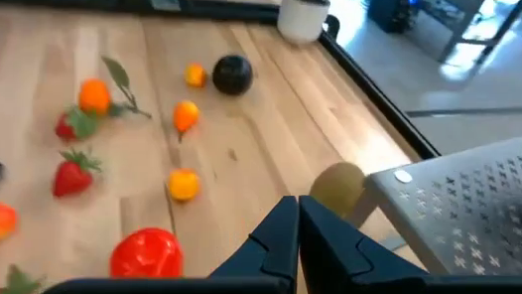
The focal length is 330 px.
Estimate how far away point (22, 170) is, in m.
0.312
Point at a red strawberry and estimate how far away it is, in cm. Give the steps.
Location: (72, 178)
Edge pixels: (72, 193), (82, 153)
Size in the image = sqrt((82 - 72)^2 + (193 - 153)^2) = 41 px
Physical size: about 3.8 cm
Depth = focal length * physical size / size in the image = 330 * 3.8 / 41 = 30.6 cm
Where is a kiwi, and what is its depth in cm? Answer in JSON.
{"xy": [337, 185], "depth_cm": 33.4}
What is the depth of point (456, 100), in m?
2.571
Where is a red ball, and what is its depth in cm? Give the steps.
Location: (148, 253)
Edge pixels: (112, 253), (182, 253)
Size in the image = 182 - 112 = 70 px
Physical size: about 5.0 cm
Depth = focal length * physical size / size in the image = 330 * 5.0 / 70 = 23.6 cm
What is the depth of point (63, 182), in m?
0.292
